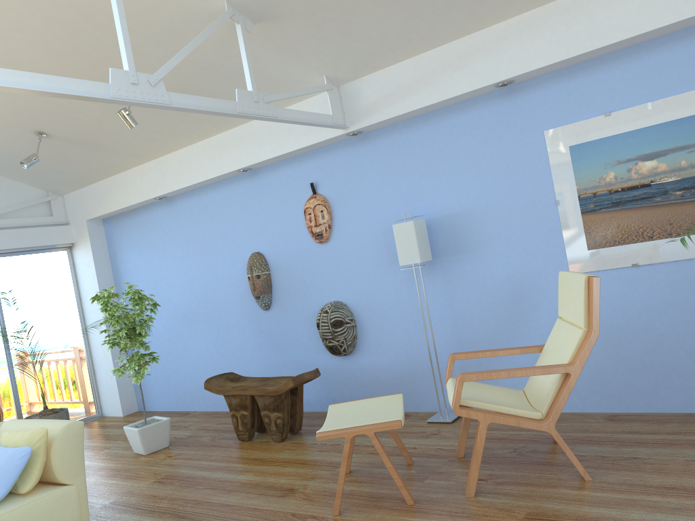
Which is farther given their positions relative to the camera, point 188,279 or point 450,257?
point 188,279

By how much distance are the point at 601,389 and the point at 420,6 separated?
105 inches

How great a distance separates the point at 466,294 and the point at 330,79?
186 cm

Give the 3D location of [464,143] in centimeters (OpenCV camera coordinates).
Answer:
(82, -82, 420)

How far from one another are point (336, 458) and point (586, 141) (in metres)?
2.57

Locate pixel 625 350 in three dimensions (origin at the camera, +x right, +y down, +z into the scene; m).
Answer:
(1.73, 0.56, 3.75)

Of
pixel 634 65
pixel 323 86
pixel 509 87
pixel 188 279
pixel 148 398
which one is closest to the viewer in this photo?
pixel 634 65

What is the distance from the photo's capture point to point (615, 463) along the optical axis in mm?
3061

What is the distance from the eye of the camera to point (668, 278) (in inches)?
140

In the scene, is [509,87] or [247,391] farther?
[247,391]

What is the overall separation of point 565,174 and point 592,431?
5.21 ft

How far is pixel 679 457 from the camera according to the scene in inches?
118

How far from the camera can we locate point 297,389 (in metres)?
4.59

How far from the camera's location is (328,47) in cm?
406

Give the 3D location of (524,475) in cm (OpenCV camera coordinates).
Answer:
(92, 112, 312)

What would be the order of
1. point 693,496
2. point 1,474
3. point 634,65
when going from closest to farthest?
point 693,496
point 1,474
point 634,65

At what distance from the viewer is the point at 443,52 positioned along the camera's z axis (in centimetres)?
400

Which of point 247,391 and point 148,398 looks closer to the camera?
point 247,391

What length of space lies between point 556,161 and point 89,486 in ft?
12.9

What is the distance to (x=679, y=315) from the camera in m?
3.55

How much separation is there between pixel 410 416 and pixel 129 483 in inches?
82.0

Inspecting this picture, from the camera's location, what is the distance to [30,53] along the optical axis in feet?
14.0

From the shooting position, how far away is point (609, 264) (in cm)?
374
